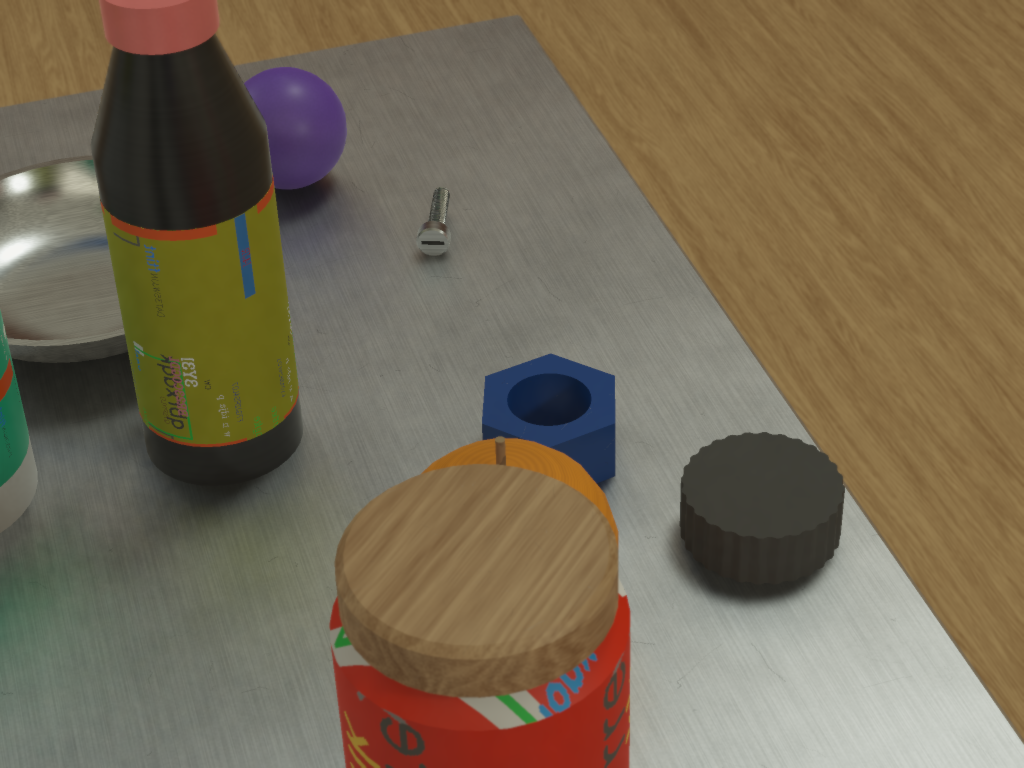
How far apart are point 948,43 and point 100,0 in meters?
1.970

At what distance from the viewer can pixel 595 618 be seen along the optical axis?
41.5 cm

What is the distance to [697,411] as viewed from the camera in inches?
24.28

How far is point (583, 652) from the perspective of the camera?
0.417 metres

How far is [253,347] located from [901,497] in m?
1.242

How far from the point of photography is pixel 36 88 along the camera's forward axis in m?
2.349

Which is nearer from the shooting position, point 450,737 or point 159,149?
point 450,737

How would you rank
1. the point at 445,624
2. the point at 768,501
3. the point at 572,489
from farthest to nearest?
the point at 768,501
the point at 572,489
the point at 445,624

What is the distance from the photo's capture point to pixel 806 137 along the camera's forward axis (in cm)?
221.0

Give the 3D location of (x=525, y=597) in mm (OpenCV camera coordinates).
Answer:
(3, 44, 415)

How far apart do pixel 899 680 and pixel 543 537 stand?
142 mm

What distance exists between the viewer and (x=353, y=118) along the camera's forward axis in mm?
761

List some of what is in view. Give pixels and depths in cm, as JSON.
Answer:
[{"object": "bolt", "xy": [435, 227], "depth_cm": 68.0}, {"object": "bottle", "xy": [195, 246], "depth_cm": 54.4}]

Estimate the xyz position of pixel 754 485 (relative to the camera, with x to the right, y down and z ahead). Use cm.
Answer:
(6.7, 2.8, 56.3)

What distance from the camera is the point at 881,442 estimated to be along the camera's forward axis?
1.798m

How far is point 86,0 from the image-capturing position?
2.520 metres

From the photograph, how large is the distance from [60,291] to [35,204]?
0.135ft

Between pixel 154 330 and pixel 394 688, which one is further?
pixel 154 330
